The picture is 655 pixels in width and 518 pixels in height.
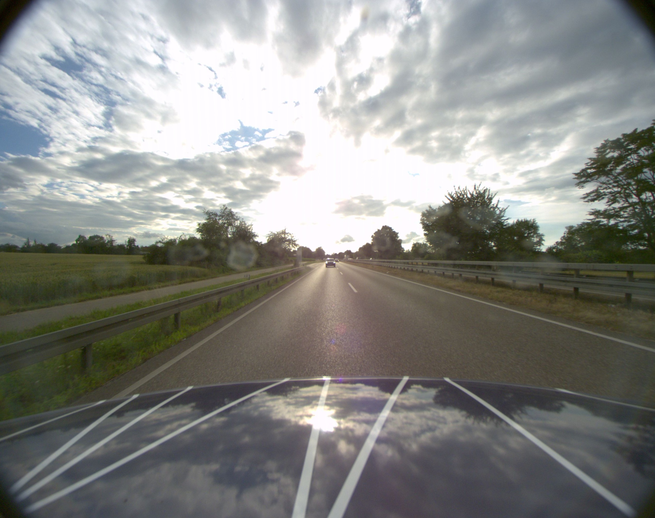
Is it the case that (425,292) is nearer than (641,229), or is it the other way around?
(425,292)

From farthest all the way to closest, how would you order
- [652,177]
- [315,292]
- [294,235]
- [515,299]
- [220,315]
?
[294,235]
[652,177]
[315,292]
[515,299]
[220,315]

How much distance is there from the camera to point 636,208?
14691 millimetres

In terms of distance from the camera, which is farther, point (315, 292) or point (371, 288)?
point (371, 288)

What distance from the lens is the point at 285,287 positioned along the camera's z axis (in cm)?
1380

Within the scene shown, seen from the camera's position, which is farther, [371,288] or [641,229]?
[641,229]

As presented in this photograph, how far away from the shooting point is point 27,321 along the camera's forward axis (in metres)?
7.53

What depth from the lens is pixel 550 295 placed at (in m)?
9.24

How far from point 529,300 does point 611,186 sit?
1712 cm

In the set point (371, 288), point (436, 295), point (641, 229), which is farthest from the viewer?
point (641, 229)

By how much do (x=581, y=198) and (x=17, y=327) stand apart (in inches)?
1289

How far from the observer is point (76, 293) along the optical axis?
1097 centimetres

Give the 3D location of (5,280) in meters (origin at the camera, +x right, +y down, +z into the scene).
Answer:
(-14.08, 0.82, 10.01)

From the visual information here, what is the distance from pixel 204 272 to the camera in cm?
2185

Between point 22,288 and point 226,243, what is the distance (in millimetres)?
26788

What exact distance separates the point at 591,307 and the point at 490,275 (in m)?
4.46

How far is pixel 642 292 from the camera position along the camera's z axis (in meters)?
5.91

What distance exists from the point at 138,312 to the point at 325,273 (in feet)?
59.5

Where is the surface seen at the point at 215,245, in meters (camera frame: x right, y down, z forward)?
(-14.56, -2.00, 29.54)

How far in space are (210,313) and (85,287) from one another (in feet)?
34.6

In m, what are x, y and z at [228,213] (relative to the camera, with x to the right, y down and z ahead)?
(-19.27, -9.10, 44.03)

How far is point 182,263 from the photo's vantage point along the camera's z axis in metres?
25.3

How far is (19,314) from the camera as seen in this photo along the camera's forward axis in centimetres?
826
